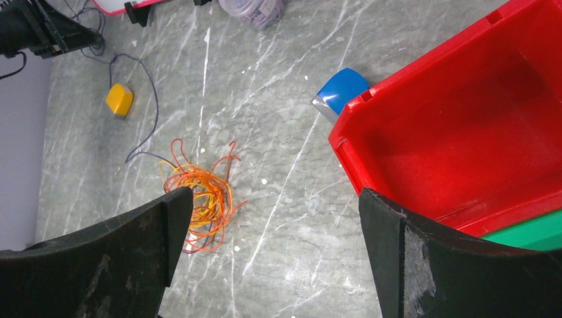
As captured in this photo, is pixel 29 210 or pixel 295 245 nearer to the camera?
pixel 295 245

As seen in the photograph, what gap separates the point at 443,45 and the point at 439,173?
0.375 feet

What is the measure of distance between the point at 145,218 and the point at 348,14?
294 millimetres

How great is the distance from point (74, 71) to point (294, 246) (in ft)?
1.99

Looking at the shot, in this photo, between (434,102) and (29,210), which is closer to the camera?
(434,102)

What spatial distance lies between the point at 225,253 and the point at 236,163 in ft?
0.38

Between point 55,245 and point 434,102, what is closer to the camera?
point 55,245

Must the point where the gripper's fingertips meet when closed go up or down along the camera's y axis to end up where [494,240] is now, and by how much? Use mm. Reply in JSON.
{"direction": "down", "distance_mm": 31}

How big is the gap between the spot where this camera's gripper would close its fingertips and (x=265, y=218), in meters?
0.20

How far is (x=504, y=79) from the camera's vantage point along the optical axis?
9.22 inches

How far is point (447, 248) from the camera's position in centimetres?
6.7

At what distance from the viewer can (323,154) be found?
31.2 centimetres

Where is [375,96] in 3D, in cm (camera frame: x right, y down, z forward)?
(6.5, -4.5, 21.0)

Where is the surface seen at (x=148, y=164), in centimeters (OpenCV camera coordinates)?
(-22.1, 1.1, 46.1)

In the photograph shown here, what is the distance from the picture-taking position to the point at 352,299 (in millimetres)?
288

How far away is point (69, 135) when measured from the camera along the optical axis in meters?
0.60

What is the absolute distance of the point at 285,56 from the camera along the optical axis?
0.34 m

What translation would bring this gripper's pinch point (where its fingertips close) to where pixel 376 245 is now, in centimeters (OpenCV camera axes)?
(4.3, 1.7, -3.2)

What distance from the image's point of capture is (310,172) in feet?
1.05

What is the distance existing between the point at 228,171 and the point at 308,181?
115mm

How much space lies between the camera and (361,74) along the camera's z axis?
0.30m

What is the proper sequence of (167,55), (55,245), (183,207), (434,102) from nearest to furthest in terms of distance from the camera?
1. (55,245)
2. (183,207)
3. (434,102)
4. (167,55)

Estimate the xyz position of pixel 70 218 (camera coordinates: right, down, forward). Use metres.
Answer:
(-0.439, 0.123, 0.579)

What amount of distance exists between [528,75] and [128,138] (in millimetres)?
535

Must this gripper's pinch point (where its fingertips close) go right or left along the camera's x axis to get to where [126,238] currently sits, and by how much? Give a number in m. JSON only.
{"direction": "left", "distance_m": 0.043}

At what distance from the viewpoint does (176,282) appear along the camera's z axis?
415 mm

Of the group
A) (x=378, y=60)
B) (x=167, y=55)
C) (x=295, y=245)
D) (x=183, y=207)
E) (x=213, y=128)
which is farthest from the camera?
(x=167, y=55)
